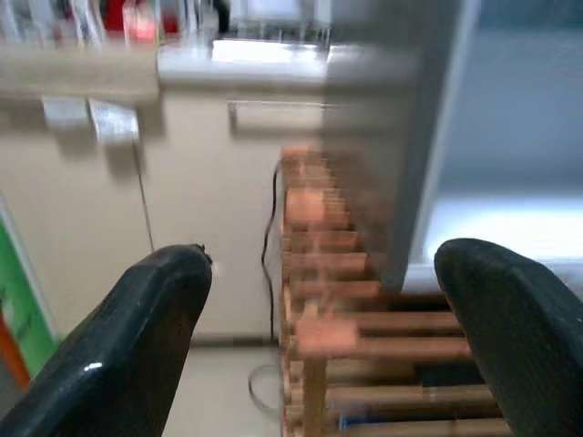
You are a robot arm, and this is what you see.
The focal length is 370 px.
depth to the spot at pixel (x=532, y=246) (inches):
15
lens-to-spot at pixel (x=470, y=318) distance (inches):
3
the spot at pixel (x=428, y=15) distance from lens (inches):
10
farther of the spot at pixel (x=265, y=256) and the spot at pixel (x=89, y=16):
spot at pixel (x=265, y=256)
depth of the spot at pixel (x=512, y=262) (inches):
3
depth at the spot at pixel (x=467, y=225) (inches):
16
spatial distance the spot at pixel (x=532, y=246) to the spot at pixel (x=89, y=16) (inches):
30
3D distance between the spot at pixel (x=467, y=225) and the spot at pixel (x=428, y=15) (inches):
9
